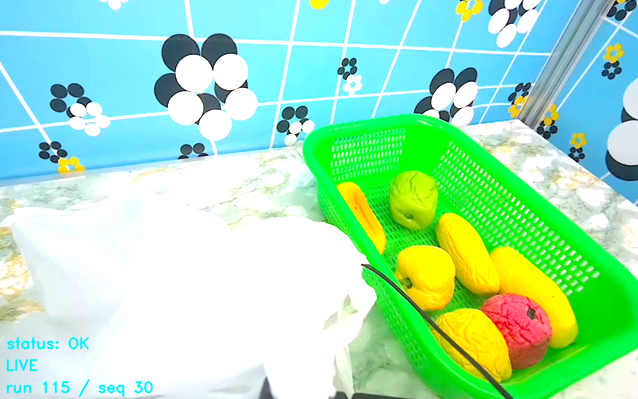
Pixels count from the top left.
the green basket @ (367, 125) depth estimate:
0.55m
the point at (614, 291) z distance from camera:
0.41m
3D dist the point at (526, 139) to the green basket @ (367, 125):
0.42m
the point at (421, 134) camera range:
0.59m
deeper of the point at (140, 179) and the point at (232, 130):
the point at (232, 130)
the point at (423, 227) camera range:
0.51m
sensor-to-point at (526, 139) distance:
0.78m
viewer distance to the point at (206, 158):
0.61m
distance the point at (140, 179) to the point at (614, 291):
0.61m
